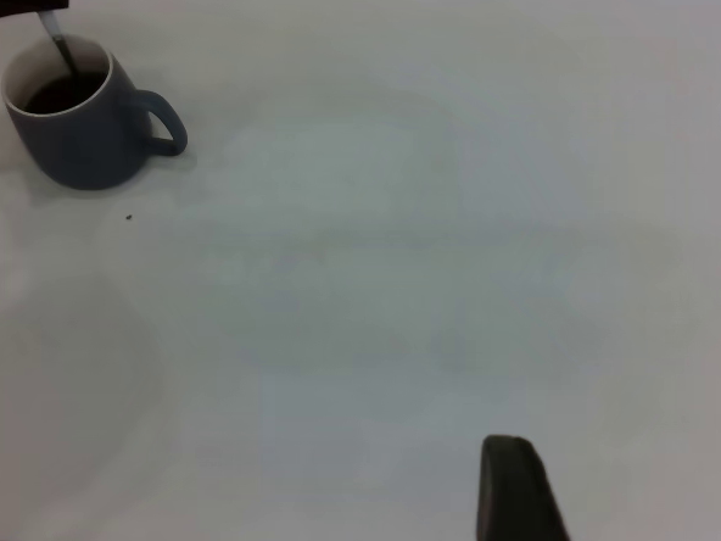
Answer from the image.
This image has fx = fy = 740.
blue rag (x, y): not in this picture
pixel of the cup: (78, 139)
